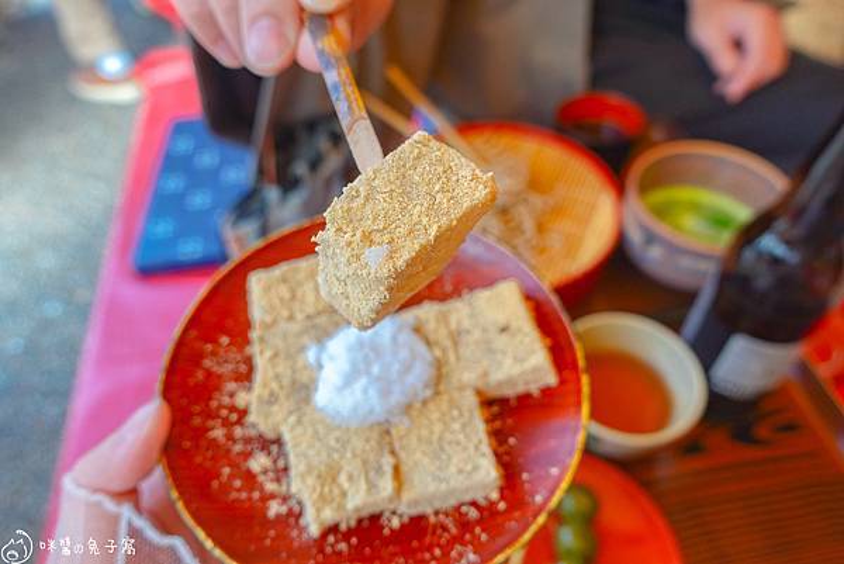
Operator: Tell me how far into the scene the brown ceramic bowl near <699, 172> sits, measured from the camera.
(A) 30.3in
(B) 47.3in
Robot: A
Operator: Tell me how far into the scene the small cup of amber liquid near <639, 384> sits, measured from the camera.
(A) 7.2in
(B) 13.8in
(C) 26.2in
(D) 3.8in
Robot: C
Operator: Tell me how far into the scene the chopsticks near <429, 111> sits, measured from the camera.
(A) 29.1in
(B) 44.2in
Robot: A
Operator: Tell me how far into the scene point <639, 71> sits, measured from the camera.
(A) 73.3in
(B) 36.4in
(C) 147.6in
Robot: B
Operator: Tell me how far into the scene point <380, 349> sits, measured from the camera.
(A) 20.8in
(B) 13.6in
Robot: A
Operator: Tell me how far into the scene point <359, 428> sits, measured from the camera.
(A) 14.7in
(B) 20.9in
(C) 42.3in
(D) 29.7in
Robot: B
